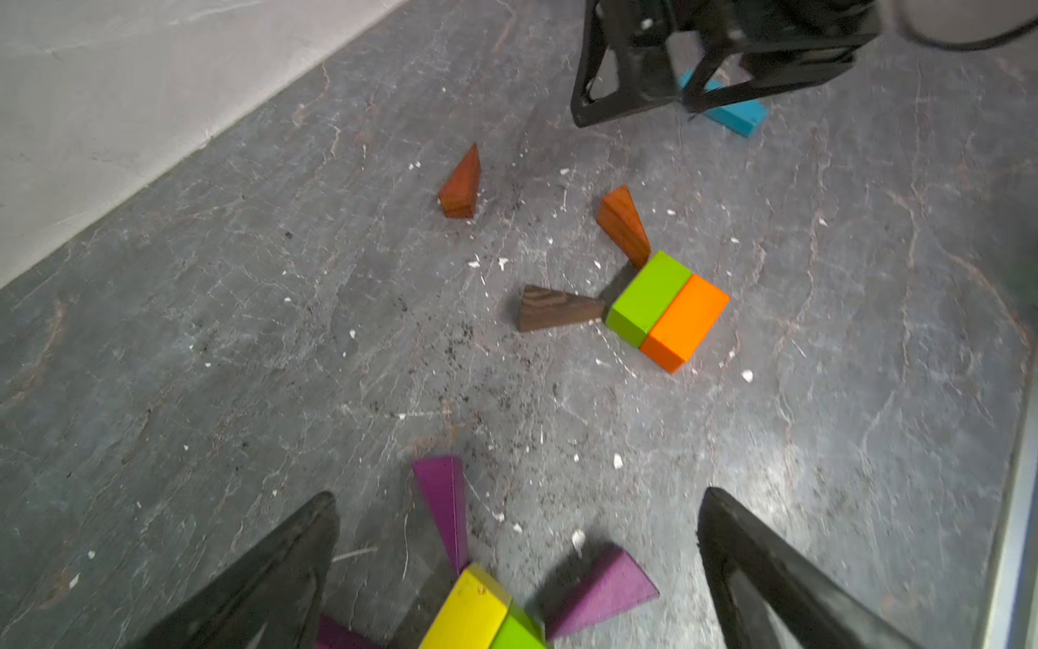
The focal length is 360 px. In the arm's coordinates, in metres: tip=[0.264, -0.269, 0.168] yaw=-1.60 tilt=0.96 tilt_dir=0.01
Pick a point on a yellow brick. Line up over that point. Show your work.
Yellow brick: pixel (471, 613)
Spot straight below the gripper: (532, 516)
Error right in the picture ≈ -0.032 m
Error up in the picture ≈ -0.041 m
Picture right, in the arm's axes = (cos(yaw), sin(yaw)) = (cos(-1.60), sin(-1.60)) = (-0.029, -1.000)
Picture up, in the arm's axes = (-sin(yaw), cos(yaw)) = (1.000, -0.029)
Move = error right × picture right + error up × picture up = -0.032 × (-0.029, -1.000) + (-0.041) × (1.000, -0.029) = (-0.040, 0.033) m
Target = tip + move = (0.264, -0.269) + (-0.040, 0.033) = (0.224, -0.236) m
Length of the move = √((-0.040)² + 0.033²) = 0.052 m
Already lined up (within 0.02 m)? 0.052 ≥ 0.02, so no
